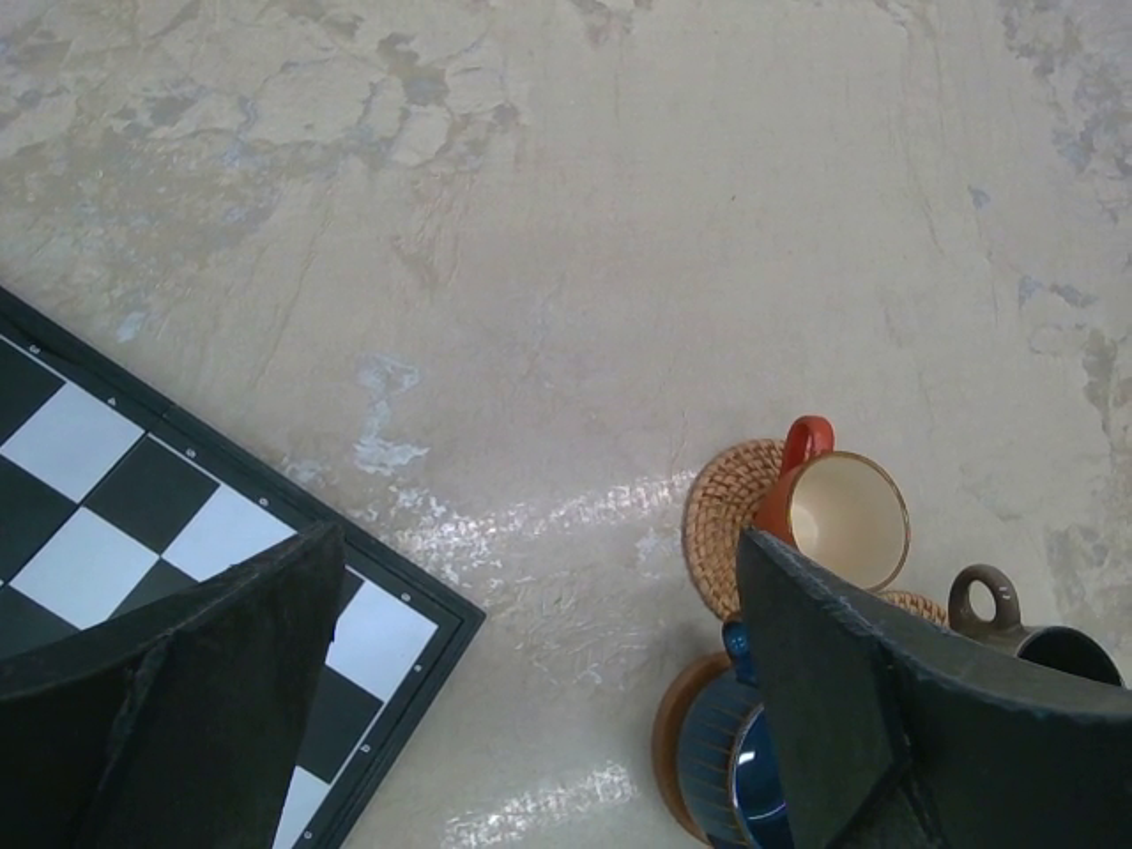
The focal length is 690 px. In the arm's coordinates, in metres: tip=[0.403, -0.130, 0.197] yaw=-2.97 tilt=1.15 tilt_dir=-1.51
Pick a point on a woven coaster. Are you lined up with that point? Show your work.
Woven coaster: at (726, 496)
Where the gripper would land if lowered vertically: (460, 592)
Gap right in the picture ≈ 0.134 m
Gap up in the picture ≈ 0.051 m
Picture right, in the arm's axes = (cos(yaw), sin(yaw)) = (cos(-2.97), sin(-2.97)) = (-0.985, -0.171)
Picture up, in the arm's axes = (-sin(yaw), cos(yaw)) = (0.171, -0.985)
Move = gap right × picture right + gap up × picture up = 0.134 × (-0.985, -0.171) + 0.051 × (0.171, -0.985) = (-0.123, -0.073) m
Goal = tip + move = (0.403, -0.130) + (-0.123, -0.073) = (0.280, -0.203) m
Length of the move = √((-0.123)² + (-0.073)²) = 0.143 m
Lined up (within 0.02 m)? 0.143 ≥ 0.02, so no
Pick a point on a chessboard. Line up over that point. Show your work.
Chessboard: at (128, 503)
Where the gripper would land if lowered vertically: (460, 592)
Gap right in the picture ≈ -0.134 m
Gap up in the picture ≈ 0.031 m
Picture right, in the arm's axes = (cos(yaw), sin(yaw)) = (cos(-2.97), sin(-2.97)) = (-0.985, -0.171)
Picture up, in the arm's axes = (-sin(yaw), cos(yaw)) = (0.171, -0.985)
Move = gap right × picture right + gap up × picture up = -0.134 × (-0.985, -0.171) + 0.031 × (0.171, -0.985) = (0.137, -0.008) m
Goal = tip + move = (0.403, -0.130) + (0.137, -0.008) = (0.540, -0.138) m
Length of the move = √(0.137² + (-0.008)²) = 0.137 m
Lined up already (within 0.02 m)? 0.137 ≥ 0.02, so no
